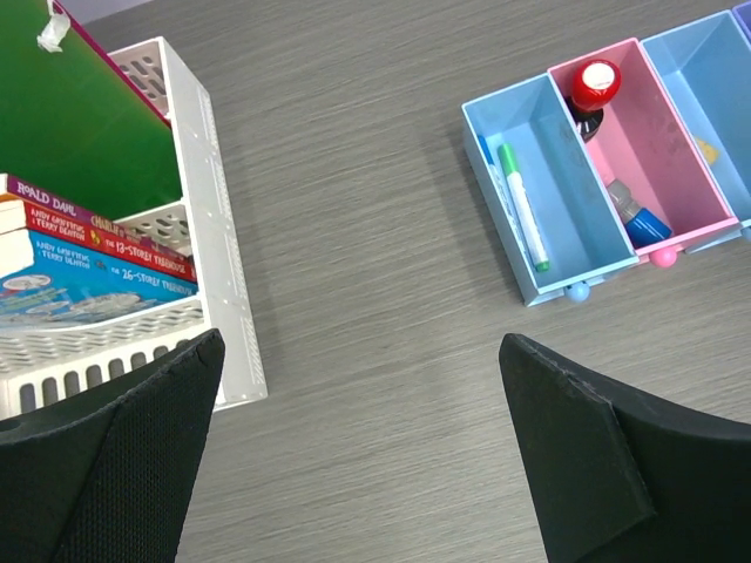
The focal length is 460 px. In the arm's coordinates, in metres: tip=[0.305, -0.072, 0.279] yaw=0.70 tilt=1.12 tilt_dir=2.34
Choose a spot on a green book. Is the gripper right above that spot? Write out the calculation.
Green book: at (82, 137)
Where the gripper would land: (411, 375)
Error right in the picture ≈ -0.251 m
Error up in the picture ≈ 0.183 m
Picture right, in the arm's axes = (cos(yaw), sin(yaw)) = (cos(0.70), sin(0.70)) = (0.765, 0.644)
Picture up, in the arm's axes = (-sin(yaw), cos(yaw)) = (-0.644, 0.765)
Move = error right × picture right + error up × picture up = -0.251 × (0.765, 0.644) + 0.183 × (-0.644, 0.765) = (-0.310, -0.022) m
New position = tip + move = (0.305, -0.072) + (-0.310, -0.022) = (-0.005, -0.094) m
Distance to move = √((-0.310)² + (-0.022)²) = 0.311 m
Lined up (within 0.02 m)? 0.311 ≥ 0.02, so no
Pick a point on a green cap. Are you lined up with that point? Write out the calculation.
Green cap: at (507, 157)
Where the gripper would land: (411, 375)
Error right in the picture ≈ 0.093 m
Error up in the picture ≈ 0.194 m
Picture right, in the arm's axes = (cos(yaw), sin(yaw)) = (cos(0.70), sin(0.70)) = (0.765, 0.644)
Picture up, in the arm's axes = (-sin(yaw), cos(yaw)) = (-0.644, 0.765)
Move = error right × picture right + error up × picture up = 0.093 × (0.765, 0.644) + 0.194 × (-0.644, 0.765) = (-0.054, 0.208) m
New position = tip + move = (0.305, -0.072) + (-0.054, 0.208) = (0.251, 0.136) m
Distance to move = √((-0.054)² + 0.208²) = 0.215 m
Lined up (within 0.02 m)? 0.215 ≥ 0.02, so no
